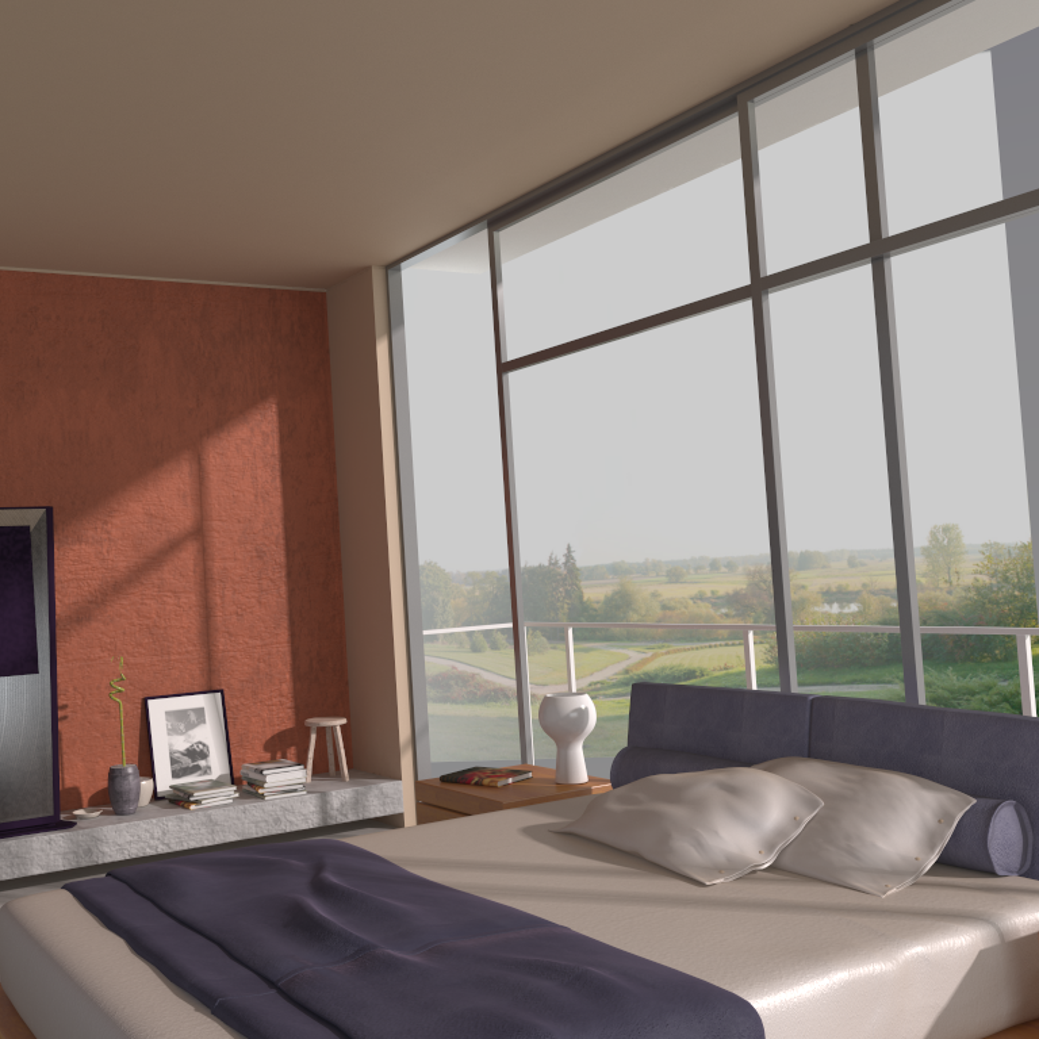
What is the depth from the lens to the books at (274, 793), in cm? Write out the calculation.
Edges: (242, 792), (306, 792)
Actual size across the line of sight ≈ 34.7 cm
Size in the image = 306 − 242 = 64 px
Focal length ≈ 1200 px
Depth = focal length × actual size / size in the image = 1200 × 34.7 / 64 = 650.6 cm
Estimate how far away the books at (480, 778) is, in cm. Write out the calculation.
Edges: (443, 774), (530, 778)
Actual size across the line of sight ≈ 35.3 cm
Size in the image = √((530 − 443)² + (778 − 774)²) = 87 px
Depth = focal length × actual size / size in the image = 1200 × 35.3 / 87 = 486.9 cm
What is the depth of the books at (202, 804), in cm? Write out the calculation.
Edges: (167, 801), (237, 797)
Actual size across the line of sight ≈ 36.8 cm
Size in the image = √((237 − 167)² + (801 − 797)²) = 70 px
Depth = focal length × actual size / size in the image = 1200 × 36.8 / 70 = 630.9 cm
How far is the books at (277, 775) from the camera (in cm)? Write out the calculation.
Edges: (241, 773), (306, 774)
Actual size across the line of sight ≈ 35.2 cm
Size in the image = √((306 − 241)² + (774 − 773)²) = 65 px
Depth = focal length × actual size / size in the image = 1200 × 35.2 / 65 = 649.8 cm
